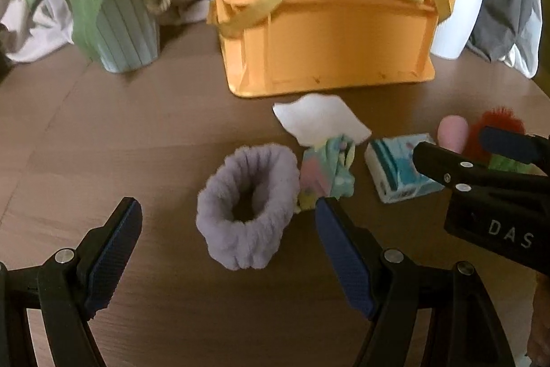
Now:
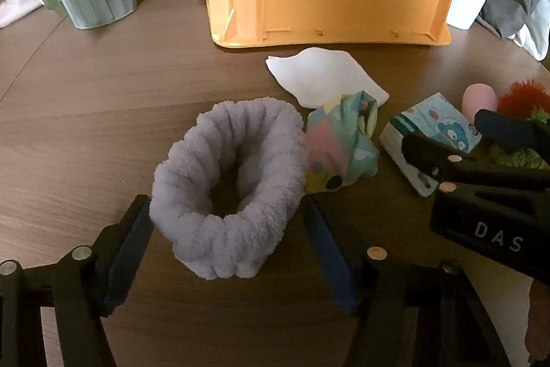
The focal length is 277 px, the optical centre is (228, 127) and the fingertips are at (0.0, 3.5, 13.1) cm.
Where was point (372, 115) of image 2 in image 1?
[350, 151]
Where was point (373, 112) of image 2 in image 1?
[351, 150]
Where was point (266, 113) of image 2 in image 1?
[271, 154]
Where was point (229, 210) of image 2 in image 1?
[247, 218]
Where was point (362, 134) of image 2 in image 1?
[341, 166]
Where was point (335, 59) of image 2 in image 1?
[328, 103]
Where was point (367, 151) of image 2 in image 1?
[345, 178]
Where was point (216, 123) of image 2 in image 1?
[238, 162]
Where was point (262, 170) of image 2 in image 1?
[269, 192]
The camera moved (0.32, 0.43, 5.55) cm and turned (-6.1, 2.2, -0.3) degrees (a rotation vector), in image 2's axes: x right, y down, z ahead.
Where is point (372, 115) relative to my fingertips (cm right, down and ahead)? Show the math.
In image 1: (350, 151)
Lens distortion: noticeable, but triangulation still works here
Without the rotation = (350, 151) rotated by (6.1, -2.2, 0.3) degrees = (337, 122)
Disparity in x = 337 − 372 = -35 px
Pixels from centre = 337 − 228 = 109 px
Depth = (focal length × move right − pixels from centre × move ahead) / disparity = (277 × 0.32 − 109 × 5.55) / (-35) = (88.64 − 604.95) / (-35) = -516.31 / (-35) = 14.8 cm
Right of the camera ≈ 8.6 cm
Down from the camera ≈ -0.7 cm
From the fingertips = (right, down, depth) − fingertips = (8.6, -0.7, 14.8) − (0.0, 3.5, 13.1) = (8.6, -4.2, 1.7) cm
If I closed now, would that point be between the fingertips? no
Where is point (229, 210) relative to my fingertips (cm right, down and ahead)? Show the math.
In image 1: (247, 218)
Lens distortion: too large to triangulate
Depth by eye ≈ 14.3 cm
Right of the camera = (x − centre x) × depth / focal length = (229 − 228) × 14.3 / 277 = 0.1 cm
Down from the camera = (y − centre y) × depth / focal length = (210 − 127) × 14.3 / 277 = 4.3 cm
From the fingertips = (right, down, depth) − fingertips = (0.1, 4.3, 14.3) − (0.0, 3.5, 13.1) = (0.1, 0.8, 1.2) cm
If I closed now, would that point be between the fingertips? maybe
